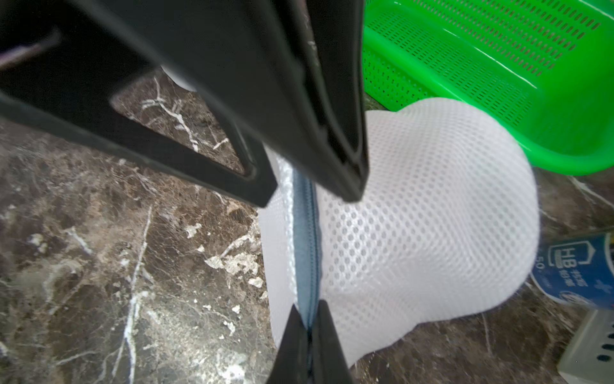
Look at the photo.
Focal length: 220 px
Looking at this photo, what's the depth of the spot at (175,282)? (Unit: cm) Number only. 23.1
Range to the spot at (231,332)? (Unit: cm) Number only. 21.6
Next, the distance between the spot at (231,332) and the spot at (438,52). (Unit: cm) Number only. 47.1
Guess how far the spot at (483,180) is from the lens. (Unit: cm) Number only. 12.0
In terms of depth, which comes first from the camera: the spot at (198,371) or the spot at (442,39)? spot at (198,371)
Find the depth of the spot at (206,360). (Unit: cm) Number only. 20.7
